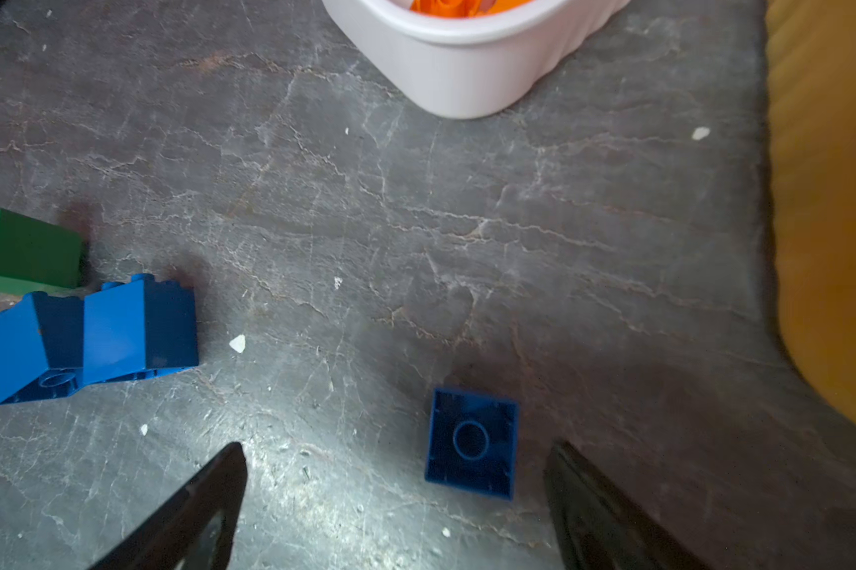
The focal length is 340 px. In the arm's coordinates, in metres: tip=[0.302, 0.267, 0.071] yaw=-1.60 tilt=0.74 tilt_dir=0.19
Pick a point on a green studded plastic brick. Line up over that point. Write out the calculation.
Green studded plastic brick: at (7, 253)
Spot straight below the gripper: (413, 427)
Gap right in the image ≈ -0.190 m
Gap up in the image ≈ 0.076 m
Image right, in the arm's axes = (cos(yaw), sin(yaw)) = (cos(-1.60), sin(-1.60)) = (-0.029, -1.000)
Image up, in the arm's axes = (-sin(yaw), cos(yaw)) = (1.000, -0.029)
Move = gap right · image right + gap up · image up = -0.190 · (-0.029, -1.000) + 0.076 · (1.000, -0.029) = (0.082, 0.188) m
Target = tip + move = (0.302, 0.267) + (0.082, 0.188) = (0.384, 0.455) m
Length of the move = √(0.082² + 0.188²) = 0.205 m
Already lined up (within 0.02 m)? 0.205 ≥ 0.02, so no
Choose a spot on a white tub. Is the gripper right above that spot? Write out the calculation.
White tub: at (464, 64)
Spot straight below the gripper: (413, 427)
Gap right in the image ≈ 0.029 m
Gap up in the image ≈ 0.128 m
Image right, in the arm's axes = (cos(yaw), sin(yaw)) = (cos(-1.60), sin(-1.60)) = (-0.029, -1.000)
Image up, in the arm's axes = (-sin(yaw), cos(yaw)) = (1.000, -0.029)
Move = gap right · image right + gap up · image up = 0.029 · (-0.029, -1.000) + 0.128 · (1.000, -0.029) = (0.127, -0.033) m
Target = tip + move = (0.302, 0.267) + (0.127, -0.033) = (0.429, 0.234) m
Length of the move = √(0.127² + (-0.033)²) = 0.131 m
Lined up (within 0.02 m)? 0.131 ≥ 0.02, so no
